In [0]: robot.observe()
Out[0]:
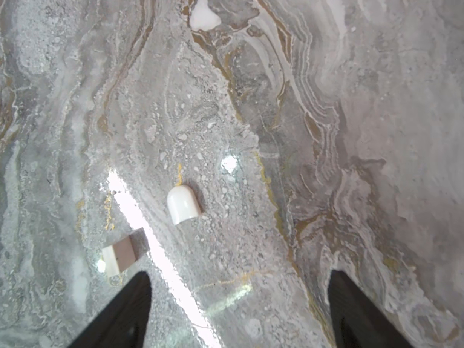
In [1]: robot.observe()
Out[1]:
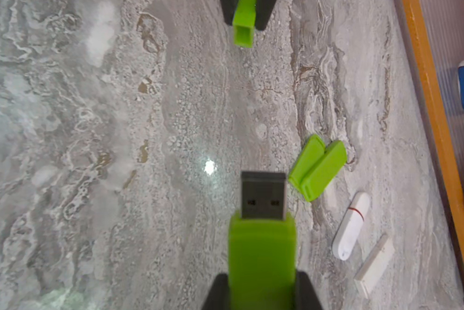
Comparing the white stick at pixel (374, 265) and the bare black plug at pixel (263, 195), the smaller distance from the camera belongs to the bare black plug.
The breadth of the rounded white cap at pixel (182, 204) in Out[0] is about 1.8 centimetres.
